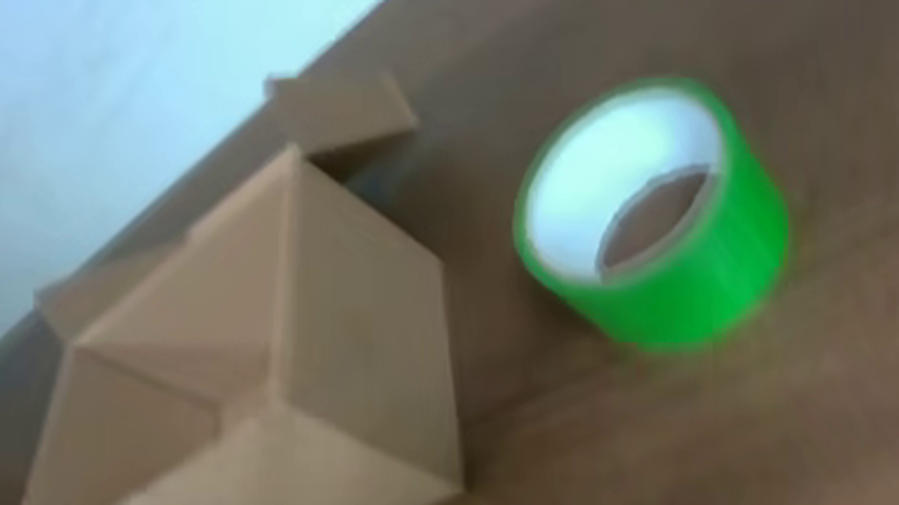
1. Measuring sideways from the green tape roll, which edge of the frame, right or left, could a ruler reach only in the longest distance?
left
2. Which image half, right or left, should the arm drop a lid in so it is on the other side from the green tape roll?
left
